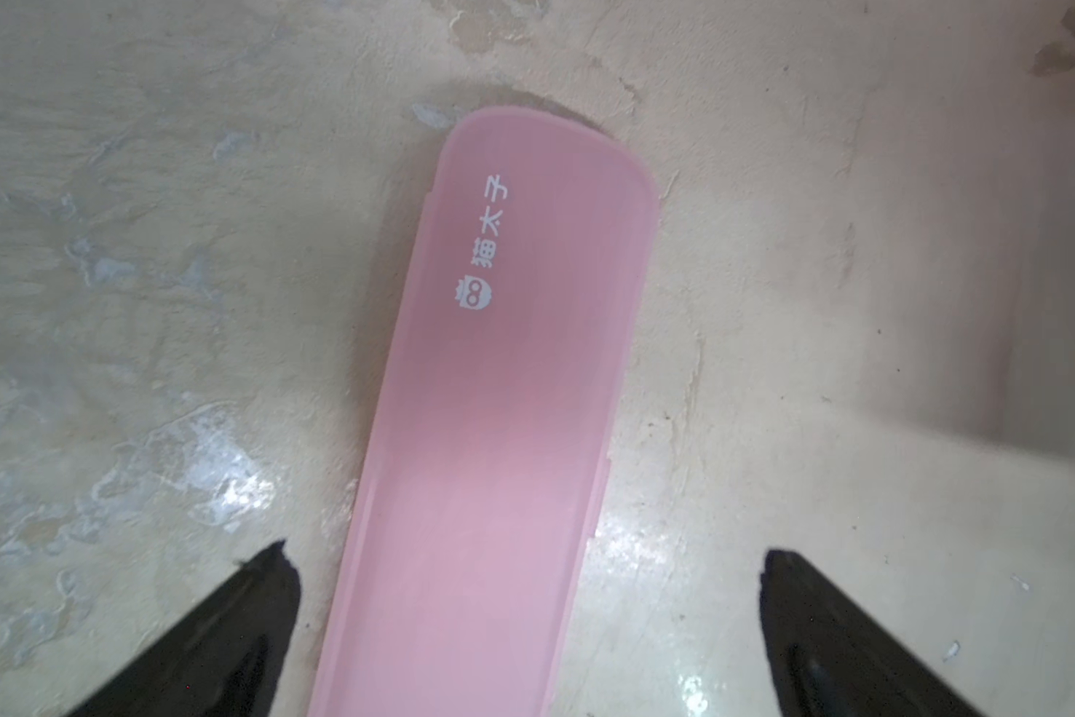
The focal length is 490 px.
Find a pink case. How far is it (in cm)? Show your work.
Location: (485, 469)
Opposite edges: (375, 418), (607, 470)
Size in pixels = sqrt((607 - 375)^2 + (470 - 418)^2) = 238 px
True size ≈ 7.5 cm
Distance = focal length * true size / size in pixels = 490 * 7.5 / 238 = 15.4 cm
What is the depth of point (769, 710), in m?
0.199
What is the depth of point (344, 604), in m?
0.144
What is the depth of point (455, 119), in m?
0.162
